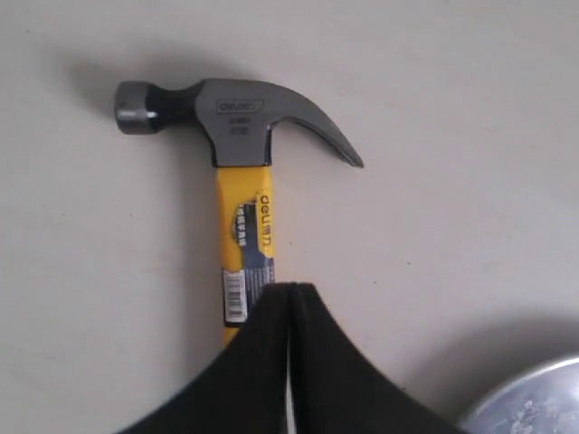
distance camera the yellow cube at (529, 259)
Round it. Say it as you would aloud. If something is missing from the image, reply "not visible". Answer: not visible
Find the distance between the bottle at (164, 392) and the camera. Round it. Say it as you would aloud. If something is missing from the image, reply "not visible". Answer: not visible
